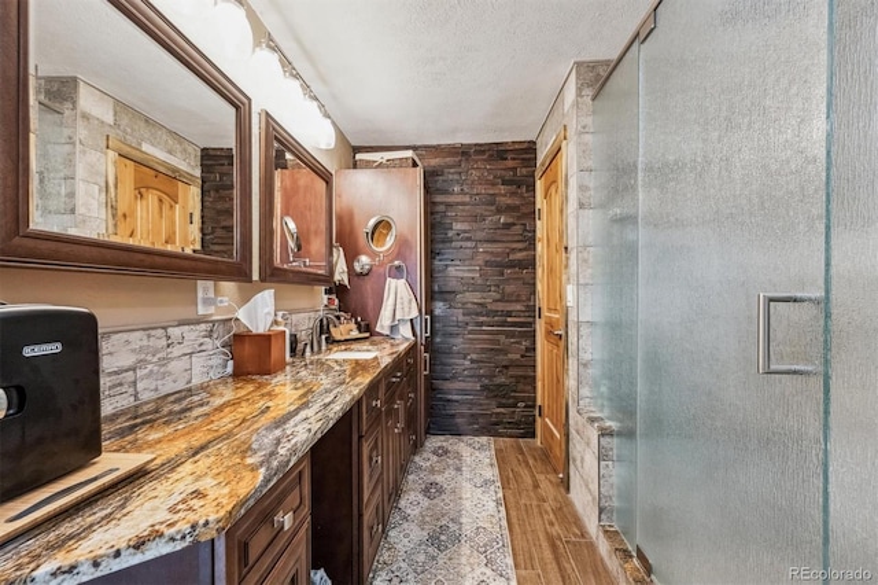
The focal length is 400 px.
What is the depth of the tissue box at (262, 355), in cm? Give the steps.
Opposite edges: (231, 352), (286, 352)
Physical size ≈ 20.8 cm
Size in pixels = 286 - 231 = 55 px
Depth = focal length · physical size / size in pixels = 400 · 20.8 / 55 = 151.3 cm
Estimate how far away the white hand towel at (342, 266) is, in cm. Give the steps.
Opposite edges: (337, 243), (338, 285)
Physical size ≈ 28.6 cm
Size in pixels = √((338 - 337)² + (285 - 243)²) = 42 px
Depth = focal length · physical size / size in pixels = 400 · 28.6 / 42 = 272.4 cm
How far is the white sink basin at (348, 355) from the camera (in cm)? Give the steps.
Opposite edges: (326, 355), (378, 355)
Physical size ≈ 27.2 cm
Size in pixels = 378 - 326 = 52 px
Depth = focal length · physical size / size in pixels = 400 · 27.2 / 52 = 209.2 cm
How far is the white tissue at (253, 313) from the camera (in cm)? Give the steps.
Opposite edges: (262, 290), (262, 332)
Physical size ≈ 16.3 cm
Size in pixels = 332 - 290 = 42 px
Depth = focal length · physical size / size in pixels = 400 · 16.3 / 42 = 155.2 cm
